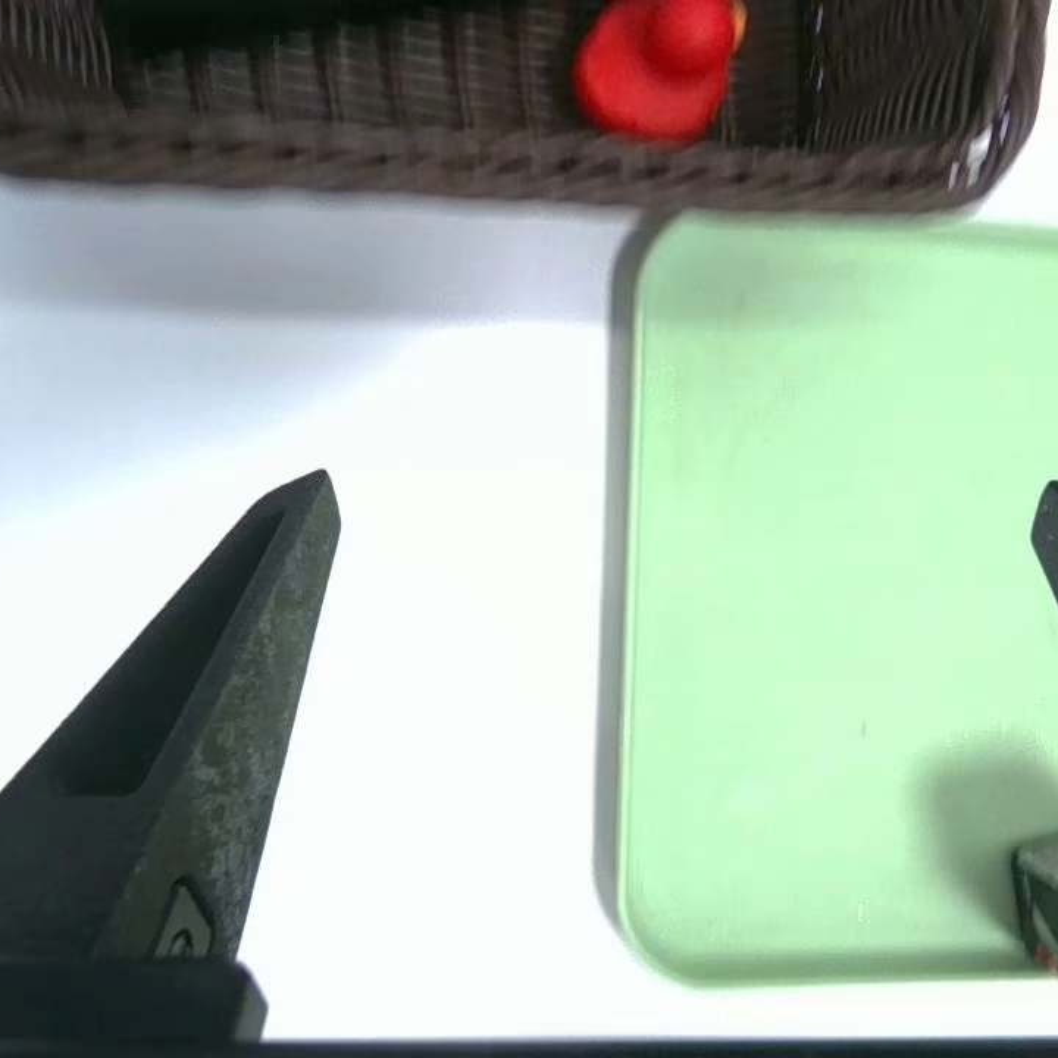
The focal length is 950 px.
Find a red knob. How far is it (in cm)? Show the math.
Pixel: (651, 68)
Endpoints: (573, 72), (729, 72)
Size in the image = 729 - 573 = 156 px
True size ≈ 4.8 cm
Depth = focal length × true size / size in the image = 950 × 4.8 / 156 = 29.2 cm
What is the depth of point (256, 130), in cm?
22.1
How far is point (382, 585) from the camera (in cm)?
32.1
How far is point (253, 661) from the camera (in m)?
0.092
